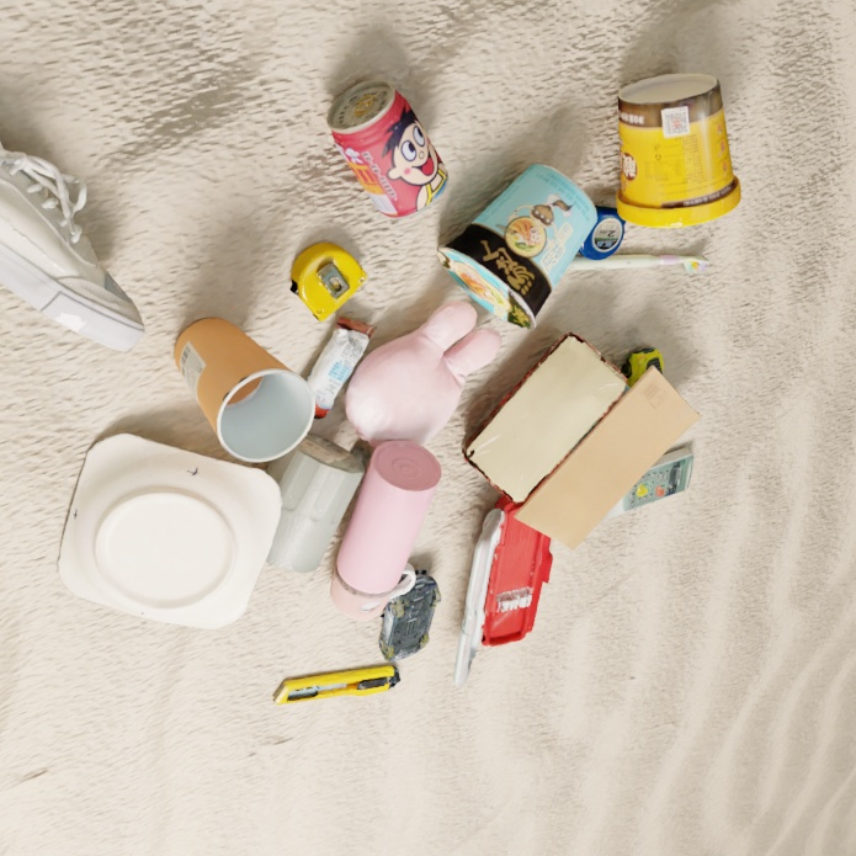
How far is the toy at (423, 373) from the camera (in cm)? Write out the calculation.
Edges: (477, 313), (360, 438)
Physical size across the view ≈ 15.8 cm
Apparent size = √((477 - 360)² + (438 - 313)²) = 171 px
Focal length ≈ 1130 px
Distance from the camera = focal length × physical size / apparent size = 1130 × 15.8 / 171 = 104.4 cm
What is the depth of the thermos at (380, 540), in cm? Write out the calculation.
Edges: (408, 440), (359, 619)
Physical size across the view ≈ 17.7 cm
Apparent size = √((408 - 359)² + (619 - 440)²) = 186 px
Distance from the camera = focal length × physical size / apparent size = 1130 × 17.7 / 186 = 107.5 cm
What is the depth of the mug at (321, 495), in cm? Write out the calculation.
Edges: (329, 440), (270, 565)
Physical size across the view ≈ 12.6 cm
Apparent size = √((329 - 270)² + (565 - 440)²) = 138 px
Distance from the camera = focal length × physical size / apparent size = 1130 × 12.6 / 138 = 103.2 cm
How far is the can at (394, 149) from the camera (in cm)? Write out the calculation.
Edges: (350, 87), (423, 208)
Physical size across the view ≈ 11.3 cm
Apparent size = √((423 - 350)² + (208 - 87)²) = 141 px
Distance from the camera = focal length × physical size / apparent size = 1130 × 11.3 / 141 = 90.6 cm
